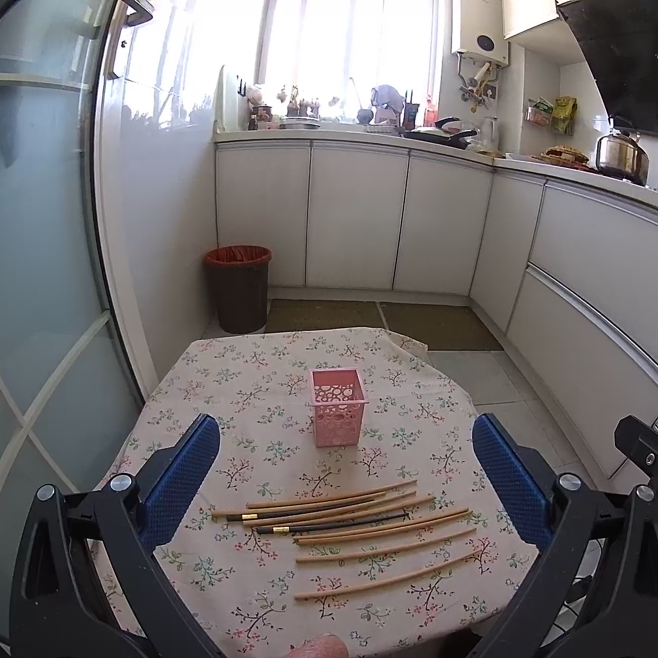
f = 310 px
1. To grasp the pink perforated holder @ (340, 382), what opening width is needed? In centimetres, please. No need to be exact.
7 centimetres
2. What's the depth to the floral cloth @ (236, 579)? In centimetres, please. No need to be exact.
26 centimetres
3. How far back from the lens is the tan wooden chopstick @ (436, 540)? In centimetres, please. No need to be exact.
32 centimetres
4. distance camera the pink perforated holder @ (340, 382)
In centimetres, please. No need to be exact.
48 centimetres
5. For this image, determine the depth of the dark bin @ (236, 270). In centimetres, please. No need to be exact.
103 centimetres
